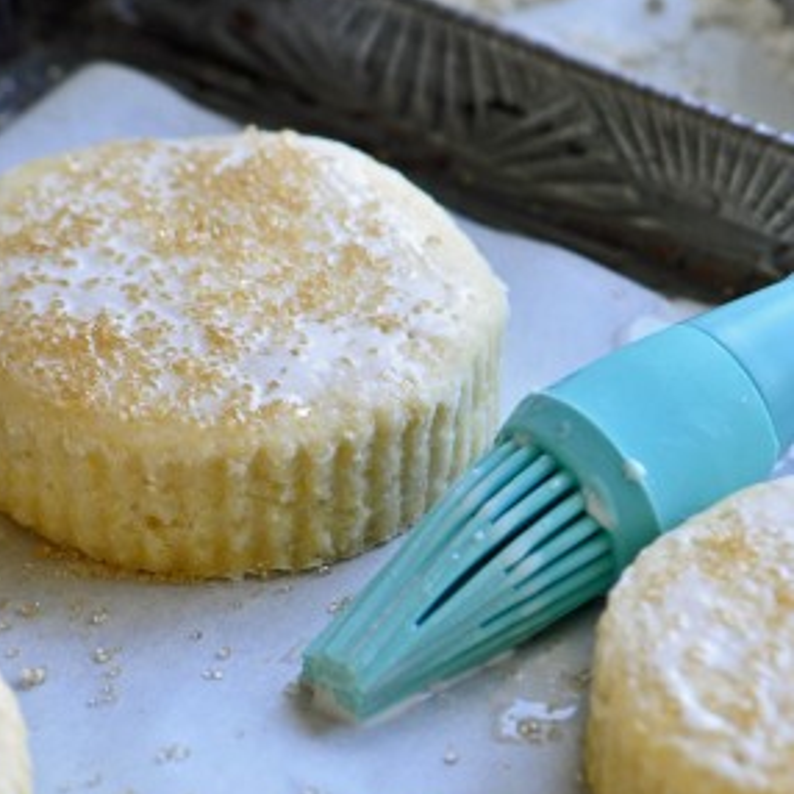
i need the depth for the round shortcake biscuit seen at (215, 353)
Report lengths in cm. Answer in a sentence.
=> The round shortcake biscuit seen at (215, 353) sits about 49.7 cm away.
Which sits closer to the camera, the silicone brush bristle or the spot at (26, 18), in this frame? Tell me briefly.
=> Going with the silicone brush bristle.
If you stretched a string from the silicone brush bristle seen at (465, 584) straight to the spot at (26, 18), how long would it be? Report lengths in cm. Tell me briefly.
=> Roughly 14.1 cm in a straight line.
